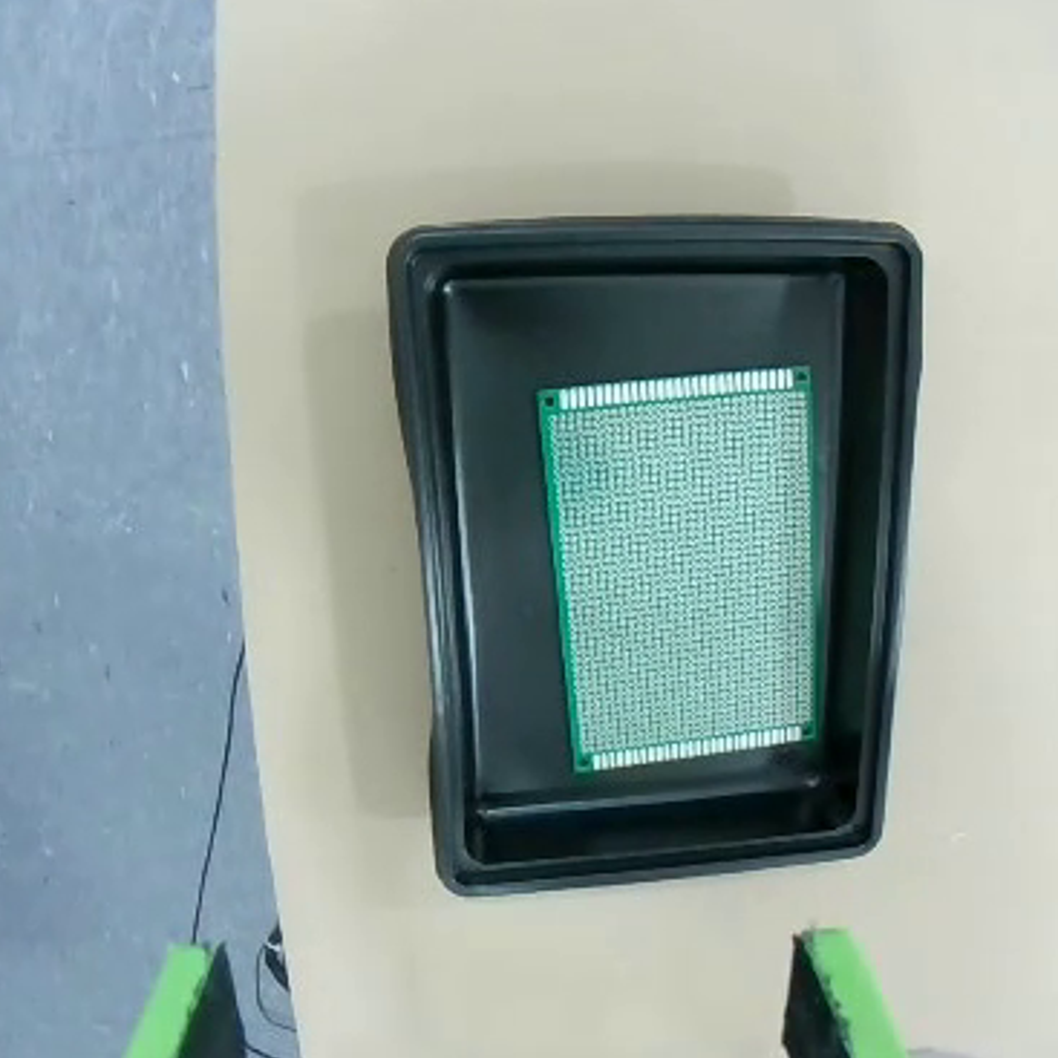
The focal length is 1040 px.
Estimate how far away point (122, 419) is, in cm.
110.8
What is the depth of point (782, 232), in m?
0.24
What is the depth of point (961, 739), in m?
0.34
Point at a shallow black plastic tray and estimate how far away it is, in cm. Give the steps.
Pixel: (508, 309)
Opposite edges: (425, 562), (902, 528)
Apparent size = sqrt((902 - 425)^2 + (562 - 528)^2) = 478 px
True size: about 13.2 cm
Distance from the camera = focal length * true size / apparent size = 1040 * 13.2 / 478 = 28.7 cm
